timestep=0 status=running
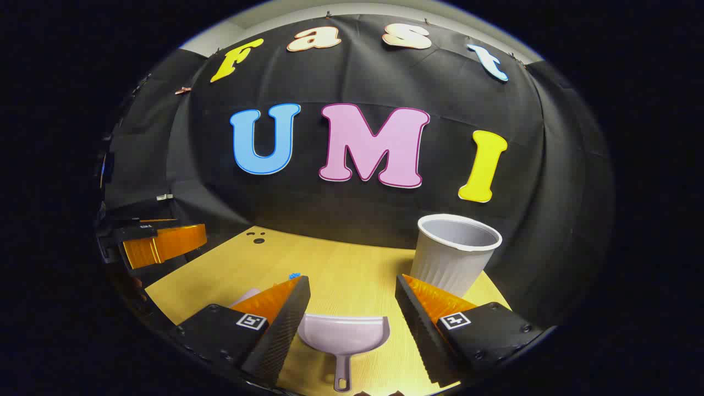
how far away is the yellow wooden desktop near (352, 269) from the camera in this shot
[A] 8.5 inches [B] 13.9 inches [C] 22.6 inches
[C]
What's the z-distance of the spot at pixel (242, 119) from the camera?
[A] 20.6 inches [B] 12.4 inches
[A]
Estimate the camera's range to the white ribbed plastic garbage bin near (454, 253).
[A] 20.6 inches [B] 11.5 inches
[B]
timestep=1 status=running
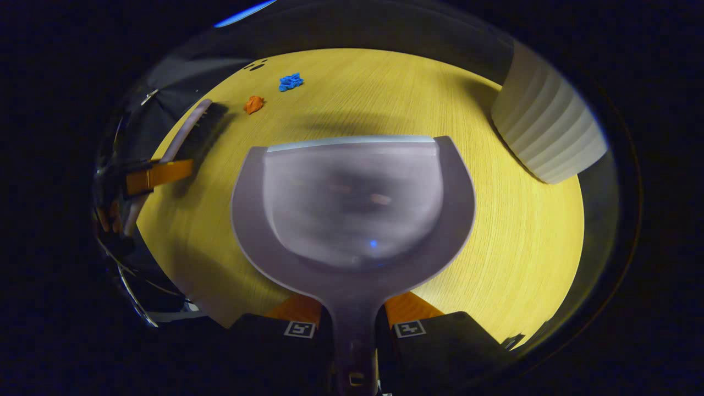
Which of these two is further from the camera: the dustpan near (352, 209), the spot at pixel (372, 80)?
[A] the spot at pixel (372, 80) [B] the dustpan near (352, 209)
[A]
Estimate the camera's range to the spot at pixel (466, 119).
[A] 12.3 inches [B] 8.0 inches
[B]
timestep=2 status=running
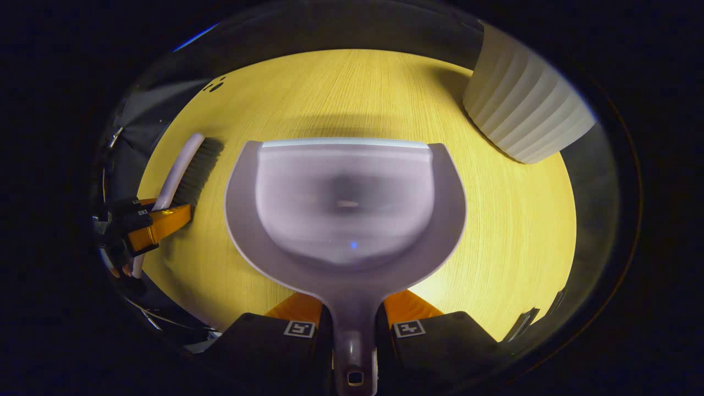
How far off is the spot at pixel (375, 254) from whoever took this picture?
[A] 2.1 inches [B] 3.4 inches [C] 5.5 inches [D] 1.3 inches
[C]
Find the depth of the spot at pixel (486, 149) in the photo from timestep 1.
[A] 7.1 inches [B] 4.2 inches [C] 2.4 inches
[A]
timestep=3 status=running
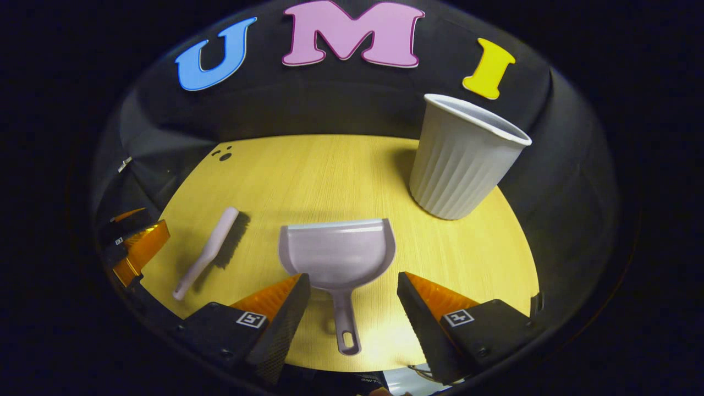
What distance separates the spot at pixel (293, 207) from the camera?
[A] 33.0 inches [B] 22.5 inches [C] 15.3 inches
[C]
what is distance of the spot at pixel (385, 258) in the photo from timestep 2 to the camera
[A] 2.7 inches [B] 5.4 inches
[B]
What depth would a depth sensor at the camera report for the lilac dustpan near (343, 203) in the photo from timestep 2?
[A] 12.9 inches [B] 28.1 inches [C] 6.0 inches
[C]
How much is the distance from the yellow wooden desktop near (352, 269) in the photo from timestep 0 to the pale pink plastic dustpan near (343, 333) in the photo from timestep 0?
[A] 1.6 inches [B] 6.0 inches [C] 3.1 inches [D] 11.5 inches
[D]
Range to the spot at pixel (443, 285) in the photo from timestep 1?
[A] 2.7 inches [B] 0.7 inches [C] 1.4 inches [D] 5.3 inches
[D]
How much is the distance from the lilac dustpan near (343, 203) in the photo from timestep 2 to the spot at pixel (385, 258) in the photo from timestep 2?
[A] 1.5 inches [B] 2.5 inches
[B]
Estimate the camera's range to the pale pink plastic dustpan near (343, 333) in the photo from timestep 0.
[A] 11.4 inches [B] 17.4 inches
[A]
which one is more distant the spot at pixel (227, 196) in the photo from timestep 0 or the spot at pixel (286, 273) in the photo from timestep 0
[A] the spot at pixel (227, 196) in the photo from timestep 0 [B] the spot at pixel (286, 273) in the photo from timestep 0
[A]
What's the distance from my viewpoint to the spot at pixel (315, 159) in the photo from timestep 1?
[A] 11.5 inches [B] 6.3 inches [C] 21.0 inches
[B]
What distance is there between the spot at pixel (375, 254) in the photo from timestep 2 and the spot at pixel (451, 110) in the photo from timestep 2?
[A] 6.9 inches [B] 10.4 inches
[B]
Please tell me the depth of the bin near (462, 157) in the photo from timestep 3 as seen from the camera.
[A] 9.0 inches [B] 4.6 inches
[A]
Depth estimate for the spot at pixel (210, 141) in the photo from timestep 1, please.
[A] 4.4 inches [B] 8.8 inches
[B]
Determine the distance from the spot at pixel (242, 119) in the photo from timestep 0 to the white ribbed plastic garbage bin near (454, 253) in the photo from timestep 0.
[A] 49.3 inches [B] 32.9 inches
[B]
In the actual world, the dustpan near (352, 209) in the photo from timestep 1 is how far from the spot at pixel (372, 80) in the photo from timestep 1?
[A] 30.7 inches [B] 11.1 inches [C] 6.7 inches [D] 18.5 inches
[B]
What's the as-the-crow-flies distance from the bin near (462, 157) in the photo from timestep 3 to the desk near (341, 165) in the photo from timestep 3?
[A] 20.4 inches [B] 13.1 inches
[B]
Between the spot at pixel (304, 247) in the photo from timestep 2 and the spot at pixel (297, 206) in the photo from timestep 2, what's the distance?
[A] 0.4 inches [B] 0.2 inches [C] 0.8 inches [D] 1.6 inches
[D]
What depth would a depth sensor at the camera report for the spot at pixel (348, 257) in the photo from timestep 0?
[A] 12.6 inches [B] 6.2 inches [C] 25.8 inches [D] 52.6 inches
[C]
